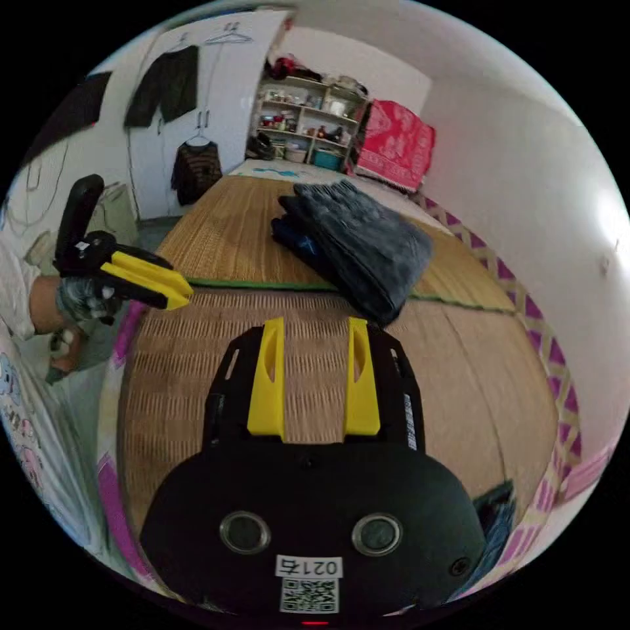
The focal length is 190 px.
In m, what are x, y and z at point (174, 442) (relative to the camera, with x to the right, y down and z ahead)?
(-0.231, 0.193, 0.208)

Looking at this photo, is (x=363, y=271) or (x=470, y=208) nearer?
(x=363, y=271)

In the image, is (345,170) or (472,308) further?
(345,170)

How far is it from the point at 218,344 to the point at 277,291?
0.191 metres

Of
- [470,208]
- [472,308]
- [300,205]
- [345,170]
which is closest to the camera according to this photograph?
[300,205]

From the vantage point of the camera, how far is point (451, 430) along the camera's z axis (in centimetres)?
33.6

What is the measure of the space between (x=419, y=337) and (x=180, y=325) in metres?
0.601

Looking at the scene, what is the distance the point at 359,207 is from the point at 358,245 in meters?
0.231

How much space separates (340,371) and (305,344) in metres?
0.089

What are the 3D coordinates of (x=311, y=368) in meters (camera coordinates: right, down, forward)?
(-0.015, 0.090, 0.355)

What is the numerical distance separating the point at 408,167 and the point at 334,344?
9.373ft

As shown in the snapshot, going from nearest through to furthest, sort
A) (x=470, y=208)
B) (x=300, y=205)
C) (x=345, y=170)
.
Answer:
(x=300, y=205)
(x=470, y=208)
(x=345, y=170)

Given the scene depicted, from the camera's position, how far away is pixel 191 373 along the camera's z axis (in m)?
0.282

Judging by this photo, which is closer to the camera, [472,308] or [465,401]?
[465,401]

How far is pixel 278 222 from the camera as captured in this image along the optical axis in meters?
0.558

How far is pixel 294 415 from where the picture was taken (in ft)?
0.965

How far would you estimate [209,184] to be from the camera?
1.604 meters

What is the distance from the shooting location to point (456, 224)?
1.684 m

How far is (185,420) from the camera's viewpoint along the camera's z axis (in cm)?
23.5

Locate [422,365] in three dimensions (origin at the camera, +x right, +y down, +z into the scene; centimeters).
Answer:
(26.7, 11.3, 43.2)

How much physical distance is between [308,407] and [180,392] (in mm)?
228

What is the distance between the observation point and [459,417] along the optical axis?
364 millimetres

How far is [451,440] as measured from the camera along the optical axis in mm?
321
